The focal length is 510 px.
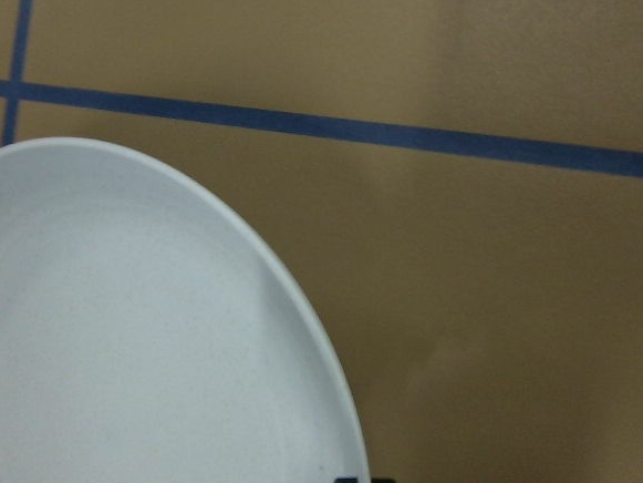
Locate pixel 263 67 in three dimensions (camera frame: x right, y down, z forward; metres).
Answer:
(-0.028, -0.084, 0.244)

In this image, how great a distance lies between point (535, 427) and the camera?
0.21m

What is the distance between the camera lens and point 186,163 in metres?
0.26

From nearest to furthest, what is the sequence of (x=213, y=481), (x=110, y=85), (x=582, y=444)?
(x=213, y=481) → (x=582, y=444) → (x=110, y=85)

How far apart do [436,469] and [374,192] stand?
0.407ft

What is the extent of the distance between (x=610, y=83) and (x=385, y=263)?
11.7 centimetres

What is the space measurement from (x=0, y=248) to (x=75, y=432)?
0.08 meters

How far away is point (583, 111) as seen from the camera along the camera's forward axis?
207mm

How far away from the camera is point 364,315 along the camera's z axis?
0.760 feet

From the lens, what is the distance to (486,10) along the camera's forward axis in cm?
21.7

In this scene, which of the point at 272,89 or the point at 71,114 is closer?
the point at 272,89

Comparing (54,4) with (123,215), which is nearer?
(123,215)

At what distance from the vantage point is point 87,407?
0.20 meters

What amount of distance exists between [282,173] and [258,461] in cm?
12.5

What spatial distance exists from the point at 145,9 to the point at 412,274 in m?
0.19

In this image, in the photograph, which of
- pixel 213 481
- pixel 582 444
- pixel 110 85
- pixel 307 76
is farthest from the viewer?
pixel 110 85

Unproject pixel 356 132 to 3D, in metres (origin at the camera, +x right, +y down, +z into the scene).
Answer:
(0.016, -0.050, 0.232)

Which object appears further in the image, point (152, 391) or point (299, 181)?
point (299, 181)

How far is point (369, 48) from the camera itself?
0.23m

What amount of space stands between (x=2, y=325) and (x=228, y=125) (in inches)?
5.18

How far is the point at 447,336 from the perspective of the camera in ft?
0.73

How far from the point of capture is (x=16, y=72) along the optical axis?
284 mm

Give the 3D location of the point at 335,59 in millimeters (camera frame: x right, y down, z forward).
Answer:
(7, -84, 235)
